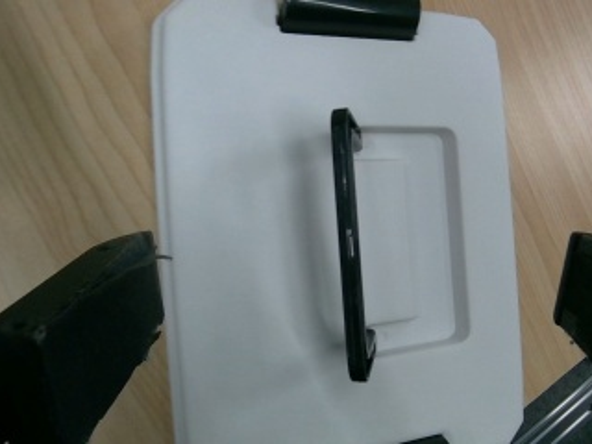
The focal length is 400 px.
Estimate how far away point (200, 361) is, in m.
0.167
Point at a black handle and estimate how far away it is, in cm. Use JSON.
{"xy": [346, 132], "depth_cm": 15.0}
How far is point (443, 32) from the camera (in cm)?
20.6
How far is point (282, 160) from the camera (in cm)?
18.1
